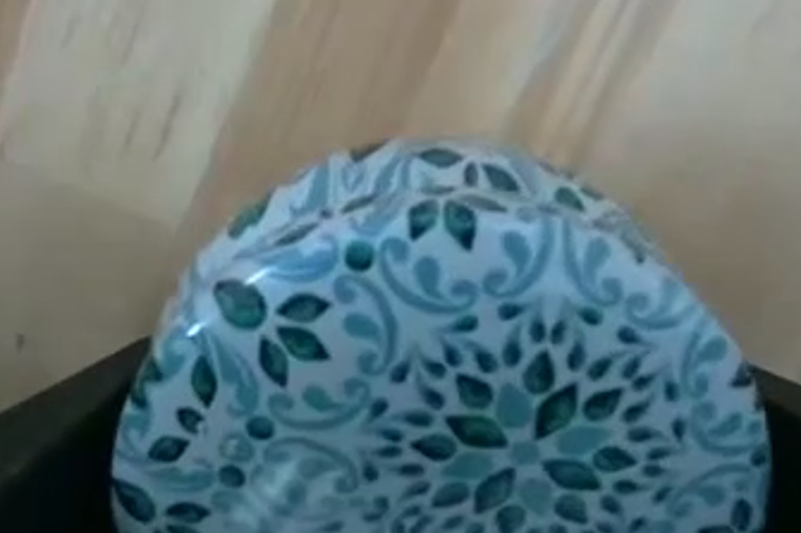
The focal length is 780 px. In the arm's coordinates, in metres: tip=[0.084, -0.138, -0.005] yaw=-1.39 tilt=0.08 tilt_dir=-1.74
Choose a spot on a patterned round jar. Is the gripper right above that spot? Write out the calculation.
Patterned round jar: at (443, 426)
Where the gripper would land: (422, 371)
Gap right in the image ≈ -0.004 m
Gap up in the image ≈ 0.017 m (as if seen from straight overhead; perspective puts the point's pixel below the landing spot)
Image right, in the arm's axes = (cos(yaw), sin(yaw)) = (cos(-1.39), sin(-1.39)) = (0.180, -0.984)
Image up, in the arm's axes = (-sin(yaw), cos(yaw)) = (0.984, 0.180)
Move = gap right · image right + gap up · image up = -0.004 · (0.180, -0.984) + 0.017 · (0.984, 0.180) = (0.016, 0.007) m
Target = tip + move = (0.084, -0.138) + (0.016, 0.007) = (0.100, -0.131) m
Distance to move = √(0.016² + 0.007²) = 0.017 m
Lined up (within 0.02 m)? 0.017 < 0.02, so yes
